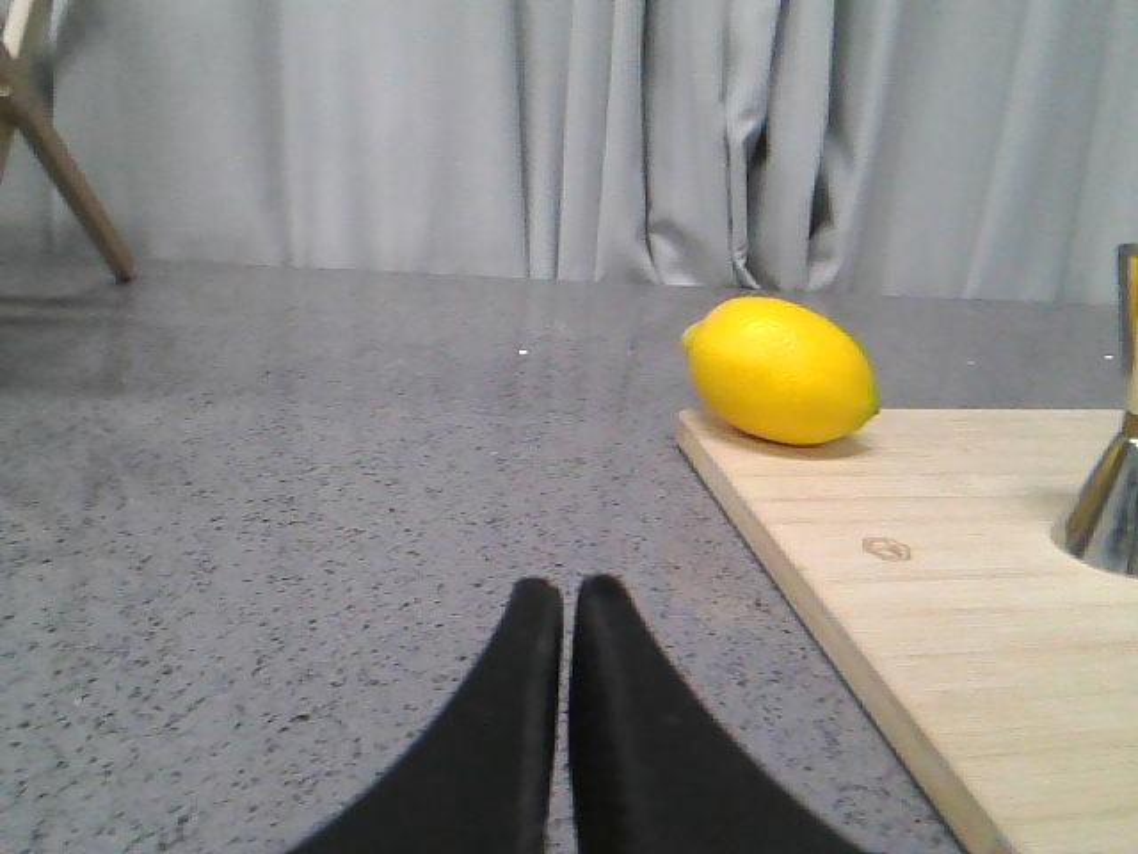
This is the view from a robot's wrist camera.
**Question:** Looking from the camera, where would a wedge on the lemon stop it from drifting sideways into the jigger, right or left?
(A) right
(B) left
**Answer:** A

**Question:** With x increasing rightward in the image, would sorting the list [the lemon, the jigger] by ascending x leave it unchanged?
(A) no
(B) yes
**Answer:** B

